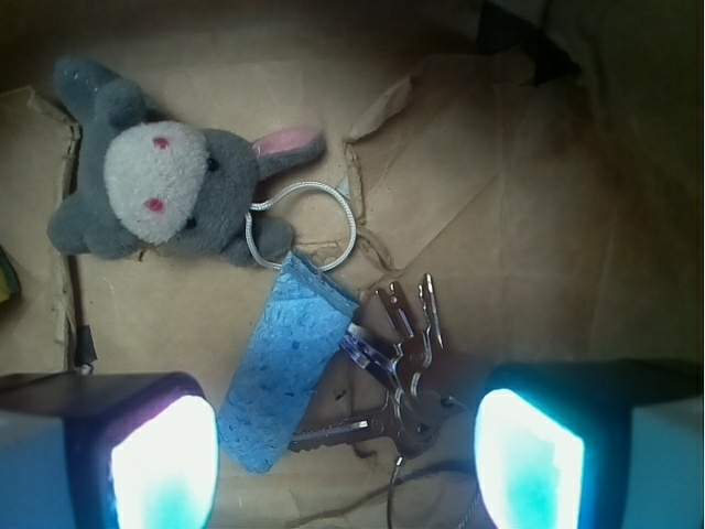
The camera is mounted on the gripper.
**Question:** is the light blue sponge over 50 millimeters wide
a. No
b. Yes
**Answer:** a

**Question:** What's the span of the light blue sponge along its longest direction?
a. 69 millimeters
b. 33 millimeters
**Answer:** a

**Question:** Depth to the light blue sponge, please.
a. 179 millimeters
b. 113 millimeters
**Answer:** b

